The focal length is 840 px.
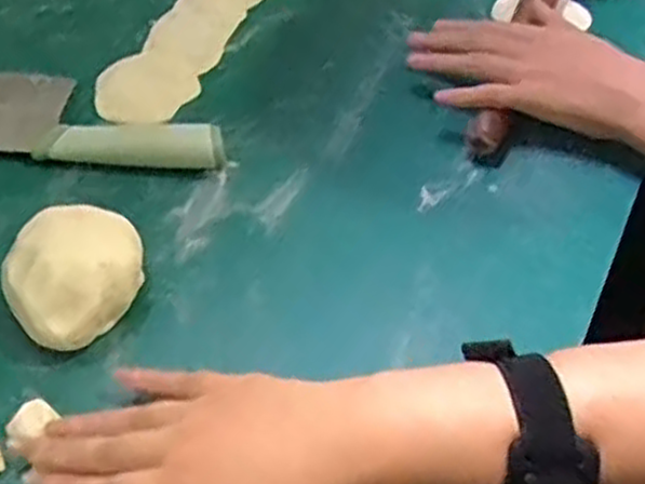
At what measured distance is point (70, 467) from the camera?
15.49 inches

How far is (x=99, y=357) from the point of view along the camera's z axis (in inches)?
17.97

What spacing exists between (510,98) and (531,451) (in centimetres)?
26.6

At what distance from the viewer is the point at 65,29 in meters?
0.638

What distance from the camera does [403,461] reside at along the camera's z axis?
33.6 cm

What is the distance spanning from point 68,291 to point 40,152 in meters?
0.141

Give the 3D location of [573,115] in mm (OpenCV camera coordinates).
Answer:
(156, -79, 523)

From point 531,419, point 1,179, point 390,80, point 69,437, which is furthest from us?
point 390,80

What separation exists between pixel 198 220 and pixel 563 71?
0.812 feet

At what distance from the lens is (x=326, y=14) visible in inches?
25.46

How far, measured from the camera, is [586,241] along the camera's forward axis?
507 millimetres

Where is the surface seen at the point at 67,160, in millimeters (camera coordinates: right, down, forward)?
(-165, -53, 537)

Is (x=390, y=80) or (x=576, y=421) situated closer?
(x=576, y=421)

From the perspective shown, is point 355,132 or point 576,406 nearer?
point 576,406

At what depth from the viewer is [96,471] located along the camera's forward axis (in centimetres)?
38.6

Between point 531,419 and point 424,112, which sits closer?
point 531,419

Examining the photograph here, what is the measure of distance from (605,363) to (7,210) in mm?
362

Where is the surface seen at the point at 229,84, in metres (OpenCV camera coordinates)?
(-0.067, -0.113, 0.601)

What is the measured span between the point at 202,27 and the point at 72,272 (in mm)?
261

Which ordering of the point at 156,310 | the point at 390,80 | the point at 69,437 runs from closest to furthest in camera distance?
the point at 69,437 < the point at 156,310 < the point at 390,80

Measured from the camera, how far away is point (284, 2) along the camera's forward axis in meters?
0.655

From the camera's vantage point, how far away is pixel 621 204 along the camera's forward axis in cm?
52.7

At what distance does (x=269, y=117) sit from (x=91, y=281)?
0.197m
